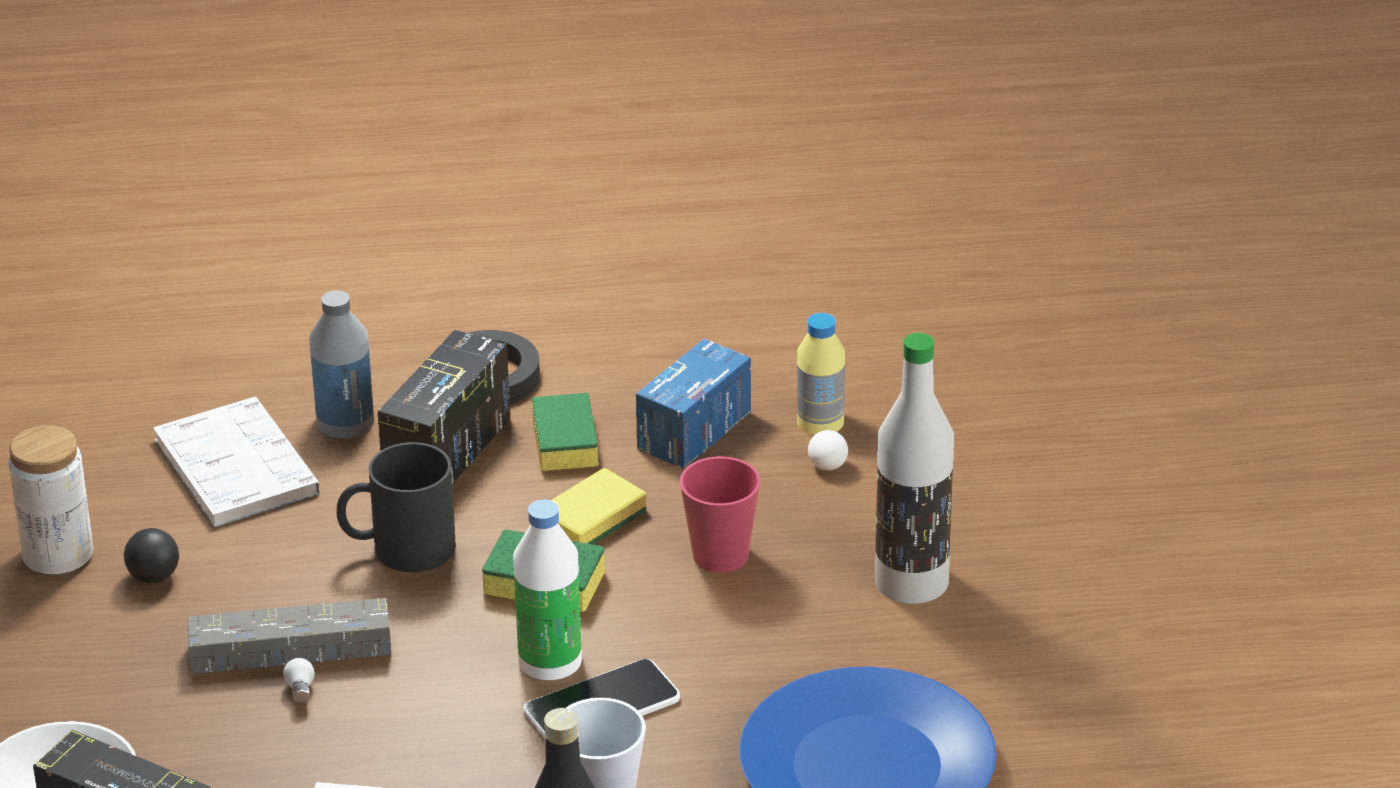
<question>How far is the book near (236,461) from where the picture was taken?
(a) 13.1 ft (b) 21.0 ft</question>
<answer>a</answer>
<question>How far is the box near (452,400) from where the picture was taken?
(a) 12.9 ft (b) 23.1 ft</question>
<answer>a</answer>
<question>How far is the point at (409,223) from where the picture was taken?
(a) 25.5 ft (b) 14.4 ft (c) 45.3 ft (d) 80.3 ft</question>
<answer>b</answer>
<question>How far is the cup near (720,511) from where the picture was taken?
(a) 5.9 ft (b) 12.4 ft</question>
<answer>b</answer>
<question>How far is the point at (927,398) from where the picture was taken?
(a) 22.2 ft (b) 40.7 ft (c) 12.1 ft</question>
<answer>c</answer>
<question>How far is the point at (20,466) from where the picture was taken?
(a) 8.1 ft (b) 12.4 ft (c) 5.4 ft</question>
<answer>b</answer>
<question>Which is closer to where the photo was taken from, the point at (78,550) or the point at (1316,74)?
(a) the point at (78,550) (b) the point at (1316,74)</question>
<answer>a</answer>
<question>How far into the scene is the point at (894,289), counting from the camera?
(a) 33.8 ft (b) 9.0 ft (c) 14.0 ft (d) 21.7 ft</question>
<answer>c</answer>
